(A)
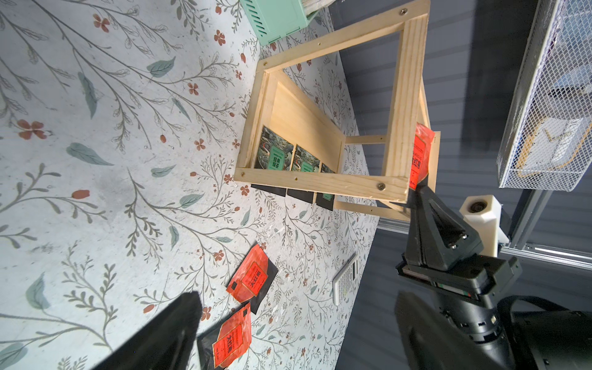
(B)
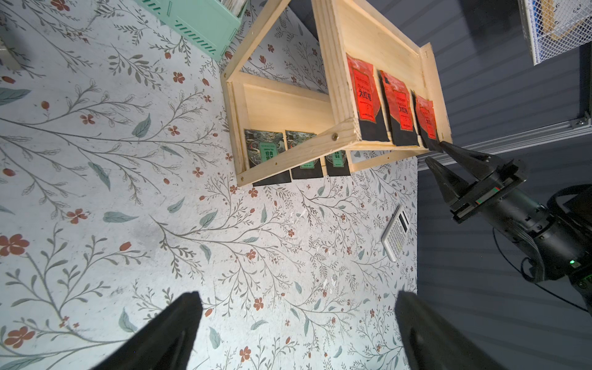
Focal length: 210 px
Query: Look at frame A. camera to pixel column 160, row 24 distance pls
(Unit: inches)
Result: 8.7 inches
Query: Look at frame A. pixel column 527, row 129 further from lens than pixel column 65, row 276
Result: yes
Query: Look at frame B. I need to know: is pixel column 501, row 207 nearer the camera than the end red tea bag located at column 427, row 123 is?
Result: yes
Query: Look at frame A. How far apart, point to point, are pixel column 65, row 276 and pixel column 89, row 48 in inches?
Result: 7.3 inches
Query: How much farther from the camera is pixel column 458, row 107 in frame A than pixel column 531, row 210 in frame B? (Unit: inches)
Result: 9.8 inches
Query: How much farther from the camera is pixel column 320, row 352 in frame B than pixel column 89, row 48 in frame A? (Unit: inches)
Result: 8.4 inches
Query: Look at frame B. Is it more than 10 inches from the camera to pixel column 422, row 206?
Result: yes
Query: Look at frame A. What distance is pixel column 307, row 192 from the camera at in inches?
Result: 16.3 inches
